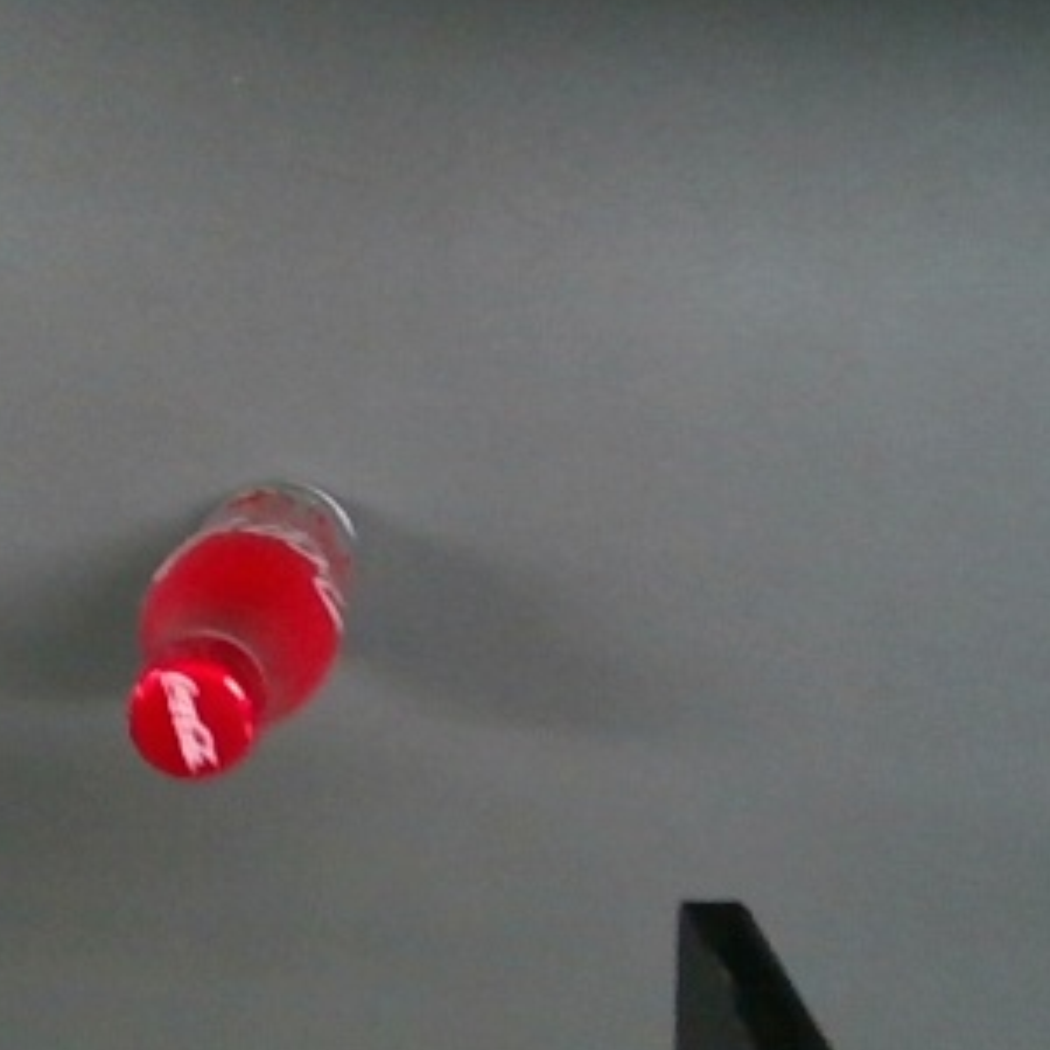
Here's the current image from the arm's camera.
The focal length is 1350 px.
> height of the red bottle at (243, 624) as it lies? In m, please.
0.184
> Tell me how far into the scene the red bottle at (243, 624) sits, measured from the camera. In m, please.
0.304
